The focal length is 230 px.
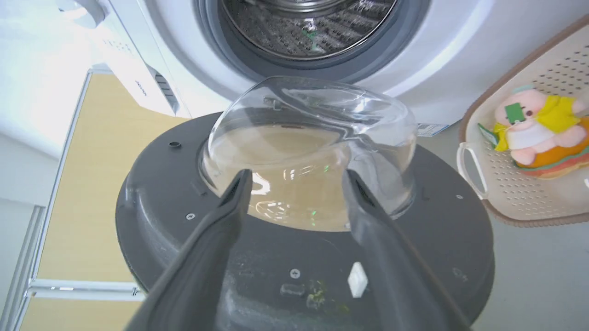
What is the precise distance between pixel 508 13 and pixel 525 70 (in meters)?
0.102

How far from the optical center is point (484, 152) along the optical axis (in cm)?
44.1

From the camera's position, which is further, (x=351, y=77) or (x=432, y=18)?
(x=351, y=77)

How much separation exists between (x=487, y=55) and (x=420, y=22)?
0.488ft

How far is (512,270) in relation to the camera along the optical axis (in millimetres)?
456

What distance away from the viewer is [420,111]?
530mm

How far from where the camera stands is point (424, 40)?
36.1 centimetres

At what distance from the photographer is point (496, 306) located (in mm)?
479

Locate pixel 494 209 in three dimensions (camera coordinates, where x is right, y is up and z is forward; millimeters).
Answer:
(359, -84, 389)

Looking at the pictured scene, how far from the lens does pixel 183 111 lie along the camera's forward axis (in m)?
0.529

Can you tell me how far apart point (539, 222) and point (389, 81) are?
327 mm

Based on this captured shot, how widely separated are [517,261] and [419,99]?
1.306ft

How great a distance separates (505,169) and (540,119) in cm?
11.5

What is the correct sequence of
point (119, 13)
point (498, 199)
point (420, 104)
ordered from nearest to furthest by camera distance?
point (119, 13) < point (498, 199) < point (420, 104)

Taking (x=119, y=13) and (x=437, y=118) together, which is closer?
(x=119, y=13)

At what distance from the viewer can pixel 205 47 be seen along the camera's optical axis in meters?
0.371

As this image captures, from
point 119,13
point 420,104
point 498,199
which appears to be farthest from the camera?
point 420,104

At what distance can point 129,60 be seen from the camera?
400mm

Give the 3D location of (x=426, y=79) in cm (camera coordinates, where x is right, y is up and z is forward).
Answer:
(25.7, 15.9, 42.8)

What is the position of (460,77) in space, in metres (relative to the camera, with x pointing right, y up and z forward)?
(0.322, 0.162, 0.425)

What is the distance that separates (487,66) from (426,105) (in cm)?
12.8

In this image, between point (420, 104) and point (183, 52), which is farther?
point (420, 104)

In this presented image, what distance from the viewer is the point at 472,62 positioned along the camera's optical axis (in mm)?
389
